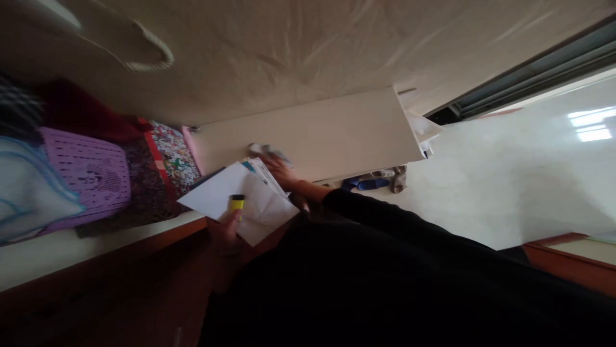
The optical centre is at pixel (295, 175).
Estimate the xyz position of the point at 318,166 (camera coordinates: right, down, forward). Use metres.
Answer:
(0.129, -0.066, 0.845)

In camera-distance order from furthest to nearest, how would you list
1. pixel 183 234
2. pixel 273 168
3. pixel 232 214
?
1. pixel 183 234
2. pixel 273 168
3. pixel 232 214

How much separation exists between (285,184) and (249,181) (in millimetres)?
112

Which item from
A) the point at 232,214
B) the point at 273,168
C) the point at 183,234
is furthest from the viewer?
the point at 183,234

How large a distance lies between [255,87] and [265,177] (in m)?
0.29

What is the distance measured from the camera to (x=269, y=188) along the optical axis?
342 millimetres

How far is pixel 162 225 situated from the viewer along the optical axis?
1.589 feet

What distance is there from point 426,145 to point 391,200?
0.86 m

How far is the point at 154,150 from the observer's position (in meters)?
0.34

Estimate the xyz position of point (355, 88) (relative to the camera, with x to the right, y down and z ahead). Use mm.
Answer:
(179, -342, 444)

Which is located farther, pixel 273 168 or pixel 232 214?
pixel 273 168

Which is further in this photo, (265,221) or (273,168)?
(273,168)

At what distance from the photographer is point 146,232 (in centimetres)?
46.1

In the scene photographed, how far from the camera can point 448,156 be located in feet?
5.25

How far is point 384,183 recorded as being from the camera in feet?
4.67

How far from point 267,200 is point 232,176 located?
10.4cm

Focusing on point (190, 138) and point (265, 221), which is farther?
point (190, 138)

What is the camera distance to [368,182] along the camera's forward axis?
54.02 inches

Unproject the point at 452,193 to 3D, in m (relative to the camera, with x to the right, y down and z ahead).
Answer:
(1.777, 0.277, 1.691)

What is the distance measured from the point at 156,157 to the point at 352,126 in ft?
2.43

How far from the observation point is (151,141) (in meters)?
0.34

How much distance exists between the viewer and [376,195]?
1.37 m

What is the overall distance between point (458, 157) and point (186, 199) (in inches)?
93.72
